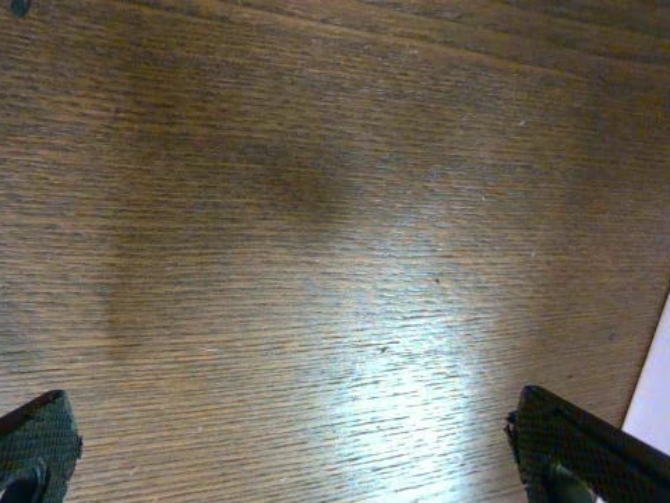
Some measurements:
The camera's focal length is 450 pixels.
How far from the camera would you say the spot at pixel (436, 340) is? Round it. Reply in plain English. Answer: 14 centimeters from the camera.
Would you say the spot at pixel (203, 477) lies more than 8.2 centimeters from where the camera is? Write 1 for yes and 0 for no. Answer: 1
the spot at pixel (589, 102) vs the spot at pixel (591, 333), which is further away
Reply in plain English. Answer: It's the spot at pixel (591, 333).
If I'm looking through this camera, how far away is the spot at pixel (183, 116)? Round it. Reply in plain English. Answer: 10 centimeters, roughly.
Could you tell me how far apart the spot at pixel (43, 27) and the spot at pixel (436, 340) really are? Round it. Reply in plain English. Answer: approx 13 centimeters
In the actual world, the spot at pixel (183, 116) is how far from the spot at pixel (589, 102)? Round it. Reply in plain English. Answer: It's about 11 centimeters.
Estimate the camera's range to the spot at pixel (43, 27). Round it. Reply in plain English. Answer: Somewhere near 8 centimeters.
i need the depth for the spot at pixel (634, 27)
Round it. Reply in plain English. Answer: Approximately 13 centimeters.
